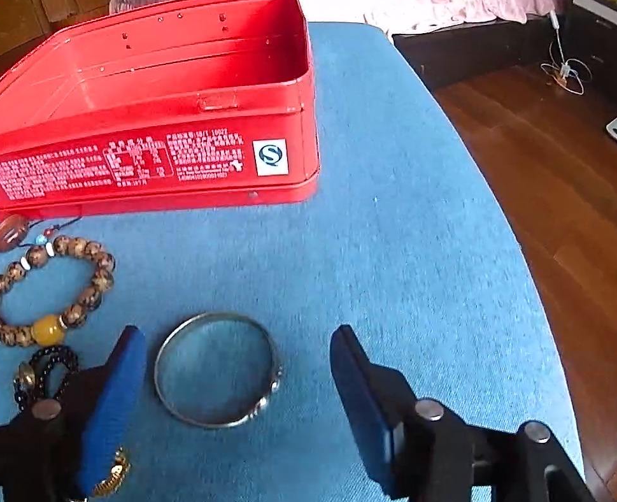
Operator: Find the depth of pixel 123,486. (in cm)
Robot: 11 centimeters
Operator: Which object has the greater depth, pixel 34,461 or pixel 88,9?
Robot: Pixel 88,9
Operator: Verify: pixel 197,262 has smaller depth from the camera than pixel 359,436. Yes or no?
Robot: No
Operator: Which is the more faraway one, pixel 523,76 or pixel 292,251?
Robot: Pixel 523,76
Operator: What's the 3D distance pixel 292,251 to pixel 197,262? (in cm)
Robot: 4 centimeters
